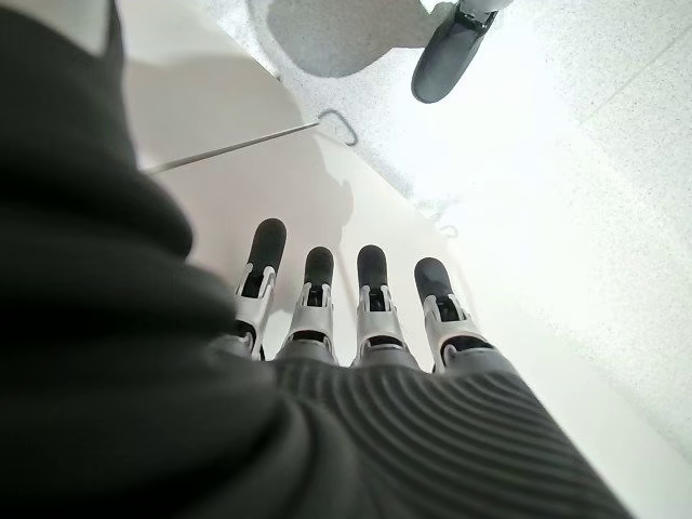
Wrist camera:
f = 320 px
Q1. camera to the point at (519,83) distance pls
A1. Approximately 44 cm.

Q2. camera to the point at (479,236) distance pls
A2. Approximately 52 cm.

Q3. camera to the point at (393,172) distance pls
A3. Approximately 51 cm.

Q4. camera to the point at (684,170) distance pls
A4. Approximately 43 cm.

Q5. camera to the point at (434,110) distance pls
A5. Approximately 47 cm.

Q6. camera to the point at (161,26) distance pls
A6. Approximately 26 cm.

